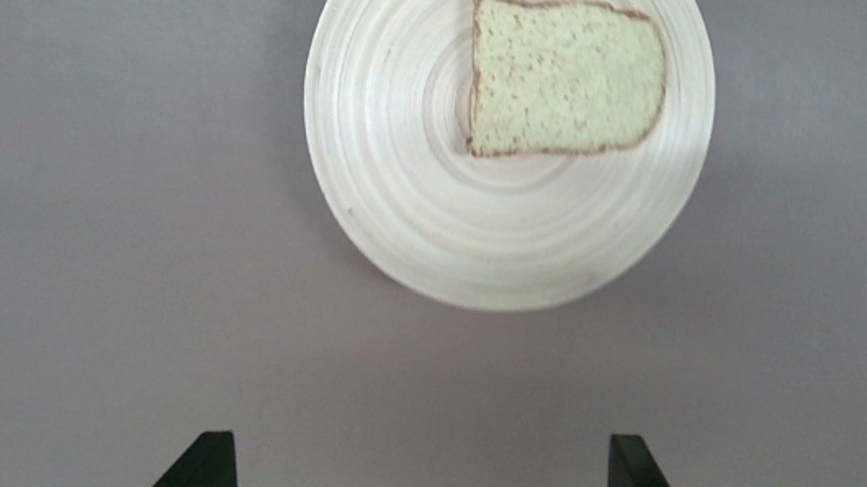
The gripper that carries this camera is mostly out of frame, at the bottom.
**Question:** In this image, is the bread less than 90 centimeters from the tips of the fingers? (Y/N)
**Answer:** Y

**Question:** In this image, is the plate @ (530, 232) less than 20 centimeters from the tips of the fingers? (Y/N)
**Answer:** N

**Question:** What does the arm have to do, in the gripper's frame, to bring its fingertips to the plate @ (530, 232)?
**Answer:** right: 6.5 centimeters, up: 3.2 centimeters, forward: 34.5 centimeters

